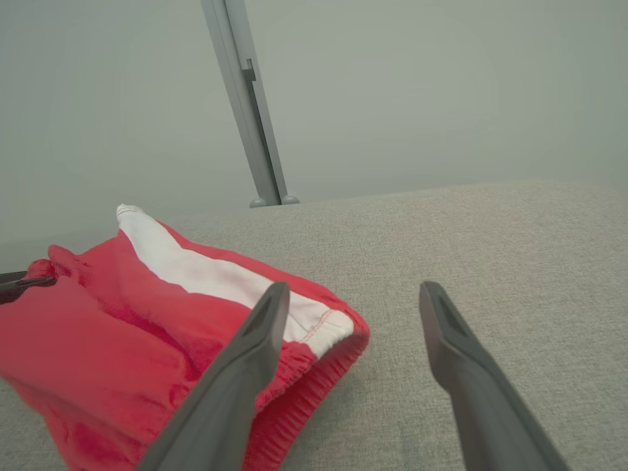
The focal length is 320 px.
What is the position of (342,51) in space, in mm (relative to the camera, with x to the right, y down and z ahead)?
(51, -322, 587)

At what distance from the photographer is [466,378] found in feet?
0.216

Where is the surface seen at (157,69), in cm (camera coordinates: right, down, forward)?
(-27.9, -29.8, 63.1)

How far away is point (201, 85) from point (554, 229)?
0.624 metres

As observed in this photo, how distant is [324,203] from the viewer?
0.386 meters

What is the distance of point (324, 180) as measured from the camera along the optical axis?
2.350 feet

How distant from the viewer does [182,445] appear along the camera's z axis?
0.056 meters

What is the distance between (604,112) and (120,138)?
0.965m

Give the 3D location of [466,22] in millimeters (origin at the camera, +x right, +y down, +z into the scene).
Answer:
(258, -361, 543)

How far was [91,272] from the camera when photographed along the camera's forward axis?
272 millimetres

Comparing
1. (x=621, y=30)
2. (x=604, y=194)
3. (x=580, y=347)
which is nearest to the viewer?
(x=580, y=347)

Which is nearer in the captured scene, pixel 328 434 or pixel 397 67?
pixel 328 434

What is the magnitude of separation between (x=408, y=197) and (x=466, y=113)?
1.173ft

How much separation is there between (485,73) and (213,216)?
0.540 m

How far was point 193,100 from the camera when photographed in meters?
0.655

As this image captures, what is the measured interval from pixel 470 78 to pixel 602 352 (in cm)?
57.1

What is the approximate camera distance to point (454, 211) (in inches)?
12.70

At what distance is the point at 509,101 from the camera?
0.598 meters

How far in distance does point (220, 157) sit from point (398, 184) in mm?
380

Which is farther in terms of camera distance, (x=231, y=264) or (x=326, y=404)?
(x=231, y=264)

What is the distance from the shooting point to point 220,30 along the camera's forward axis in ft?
1.950

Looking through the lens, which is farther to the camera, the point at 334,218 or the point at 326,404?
the point at 334,218

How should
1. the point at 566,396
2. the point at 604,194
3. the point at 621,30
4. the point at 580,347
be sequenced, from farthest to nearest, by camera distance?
the point at 621,30, the point at 604,194, the point at 580,347, the point at 566,396
